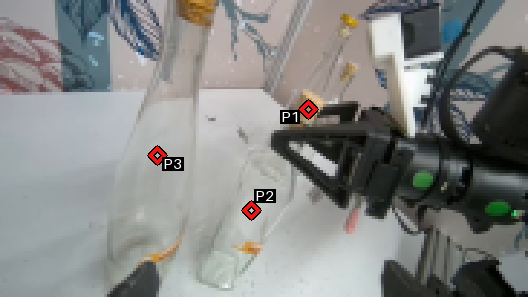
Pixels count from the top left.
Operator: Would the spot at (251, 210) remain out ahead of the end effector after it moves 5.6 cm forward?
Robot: yep
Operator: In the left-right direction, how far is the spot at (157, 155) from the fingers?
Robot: left by 8.2 cm
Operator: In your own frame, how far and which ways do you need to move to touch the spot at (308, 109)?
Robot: right by 3.3 cm; up by 2.6 cm; forward by 11.7 cm
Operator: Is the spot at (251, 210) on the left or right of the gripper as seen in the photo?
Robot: left
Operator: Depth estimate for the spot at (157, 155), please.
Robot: approximately 16.8 cm
